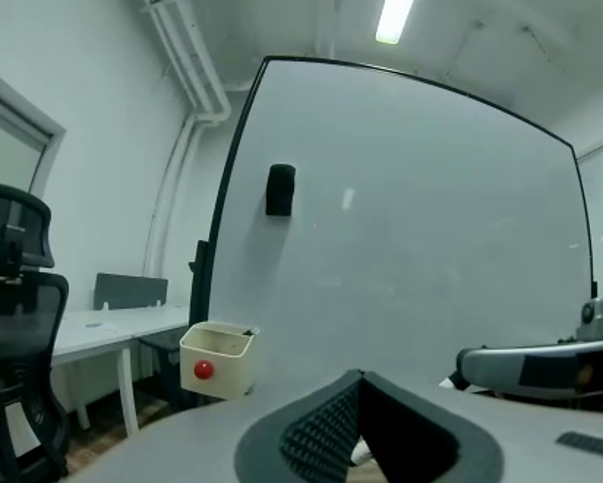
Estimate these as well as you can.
the spot at pixel column 256, row 237 depth estimate (cm): 47.6
camera proximity the spot at pixel column 171, row 229 vs the spot at pixel column 346, row 65: spot at pixel column 346, row 65
depth of the spot at pixel column 368, row 300 (cm): 42.5
the spot at pixel column 368, row 300 to the spot at pixel column 256, row 237 dist (cm): 26.6
distance camera to the spot at pixel column 245, row 293 (cm): 45.6
